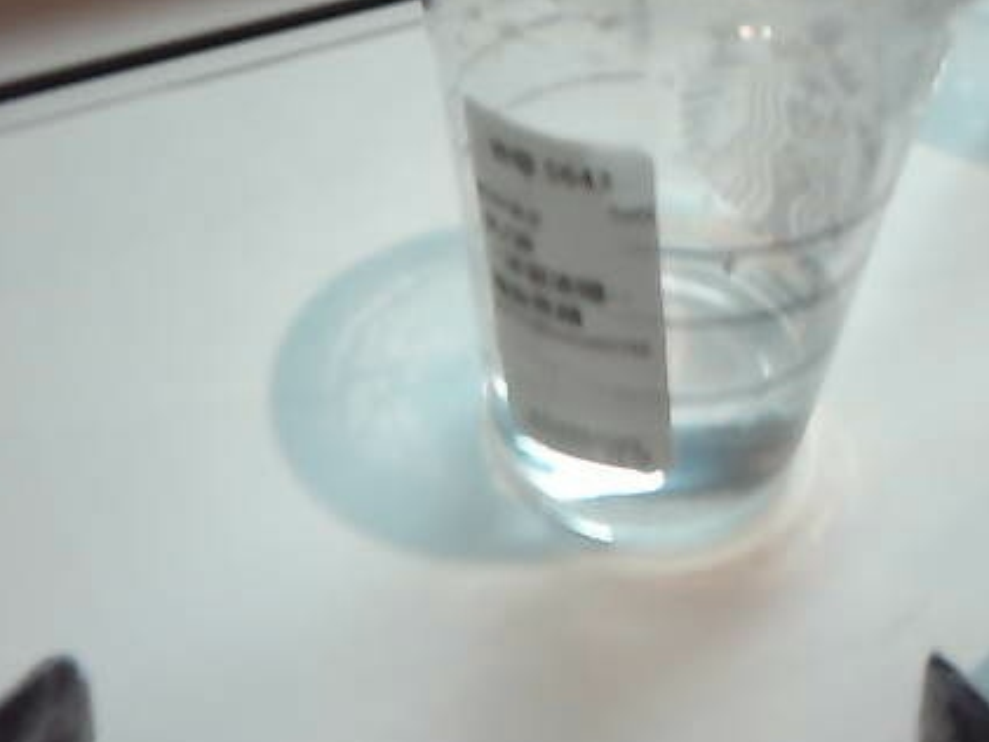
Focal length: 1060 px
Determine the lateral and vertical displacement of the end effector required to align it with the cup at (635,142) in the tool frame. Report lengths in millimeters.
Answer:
right: 13 millimeters and up: 25 millimeters
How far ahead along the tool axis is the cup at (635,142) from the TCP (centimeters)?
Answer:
7.0 centimeters
